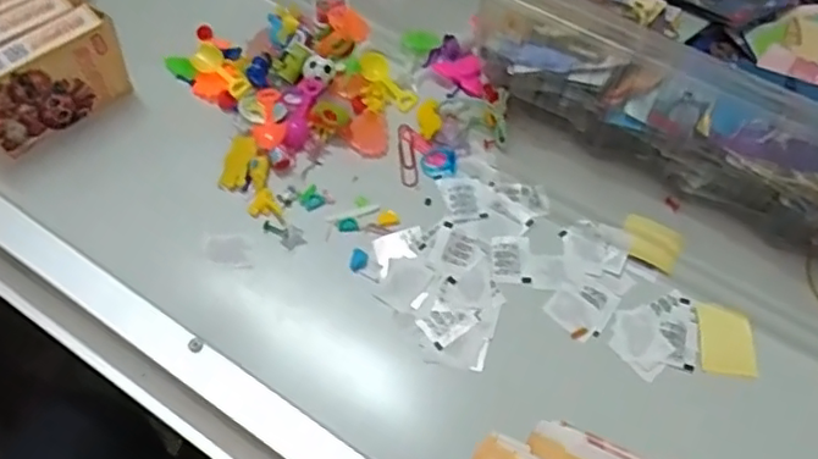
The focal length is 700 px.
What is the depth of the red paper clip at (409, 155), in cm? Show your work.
Edge pixels: (404, 124), (410, 187)
Actual size ≈ 4.2 cm
Size in the image = √((410 - 404)² + (187 - 124)²) = 63 px
Distance = focal length × actual size / size in the image = 700 × 4.2 / 63 = 46.7 cm
